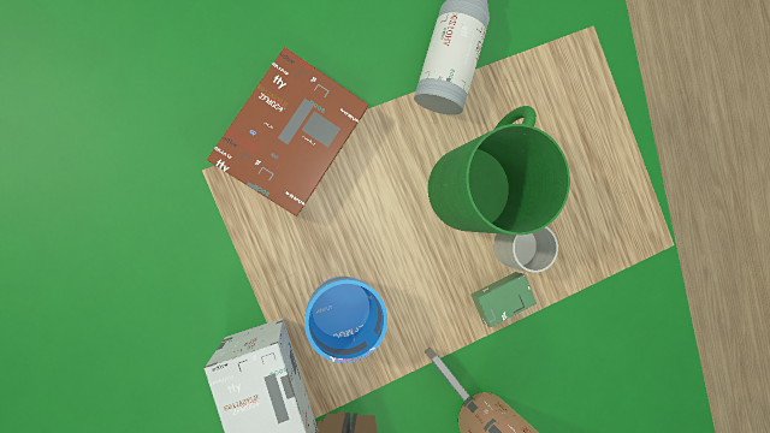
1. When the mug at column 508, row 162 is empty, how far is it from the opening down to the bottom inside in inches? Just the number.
4.1
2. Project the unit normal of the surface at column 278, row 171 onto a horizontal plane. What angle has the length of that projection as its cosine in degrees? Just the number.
90
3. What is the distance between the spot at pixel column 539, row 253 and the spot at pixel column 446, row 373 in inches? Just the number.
5.9
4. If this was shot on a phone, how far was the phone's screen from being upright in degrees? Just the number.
80
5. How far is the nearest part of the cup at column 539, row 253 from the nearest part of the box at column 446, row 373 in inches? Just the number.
4.4
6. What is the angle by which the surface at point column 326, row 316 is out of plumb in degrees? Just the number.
90
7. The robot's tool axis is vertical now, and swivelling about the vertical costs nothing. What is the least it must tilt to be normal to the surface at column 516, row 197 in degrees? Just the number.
90
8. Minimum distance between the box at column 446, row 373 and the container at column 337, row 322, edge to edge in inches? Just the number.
2.4
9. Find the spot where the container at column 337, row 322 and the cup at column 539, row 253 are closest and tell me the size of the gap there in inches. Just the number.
5.1
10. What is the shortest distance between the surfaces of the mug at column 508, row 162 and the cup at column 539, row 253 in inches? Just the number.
0.4
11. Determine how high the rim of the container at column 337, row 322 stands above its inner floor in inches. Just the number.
2.2
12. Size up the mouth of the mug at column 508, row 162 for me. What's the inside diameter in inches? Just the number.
3.2
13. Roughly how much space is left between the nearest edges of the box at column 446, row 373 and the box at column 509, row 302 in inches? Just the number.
2.2
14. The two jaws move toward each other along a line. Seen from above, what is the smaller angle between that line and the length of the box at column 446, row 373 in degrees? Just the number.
51
